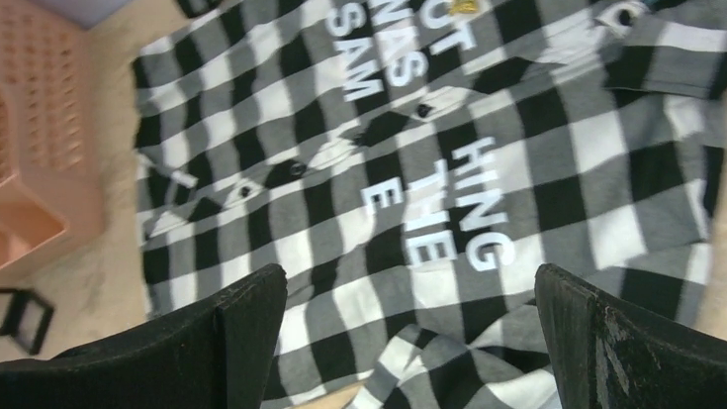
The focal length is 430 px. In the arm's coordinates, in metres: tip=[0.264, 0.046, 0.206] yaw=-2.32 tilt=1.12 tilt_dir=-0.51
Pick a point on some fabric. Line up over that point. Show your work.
Fabric: at (410, 151)
Going straight down, the gripper lands at: (521, 287)
Offset right in the picture ≈ -0.090 m
Offset up in the picture ≈ 0.119 m
Picture right, in the arm's axes = (cos(yaw), sin(yaw)) = (cos(-2.32), sin(-2.32)) = (-0.681, -0.732)
Picture up, in the arm's axes = (-sin(yaw), cos(yaw)) = (0.732, -0.681)
Move = offset right × picture right + offset up × picture up = -0.090 × (-0.681, -0.732) + 0.119 × (0.732, -0.681) = (0.148, -0.015) m
Target = tip + move = (0.264, 0.046) + (0.148, -0.015) = (0.412, 0.031) m
Distance to move = √(0.148² + (-0.015)²) = 0.149 m
Already lined up (within 0.02 m)? 0.149 ≥ 0.02, so no
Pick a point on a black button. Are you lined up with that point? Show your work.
Black button: at (626, 18)
Going straight down, the gripper lands at: (521, 287)
Offset right in the picture ≈ 0.086 m
Offset up in the picture ≈ 0.193 m
Picture right, in the arm's axes = (cos(yaw), sin(yaw)) = (cos(-2.32), sin(-2.32)) = (-0.681, -0.732)
Picture up, in the arm's axes = (-sin(yaw), cos(yaw)) = (0.732, -0.681)
Move = offset right × picture right + offset up × picture up = 0.086 × (-0.681, -0.732) + 0.193 × (0.732, -0.681) = (0.083, -0.194) m
Target = tip + move = (0.264, 0.046) + (0.083, -0.194) = (0.347, -0.148) m
Distance to move = √(0.083² + (-0.194)²) = 0.211 m
Lined up (within 0.02 m)? 0.211 ≥ 0.02, so no
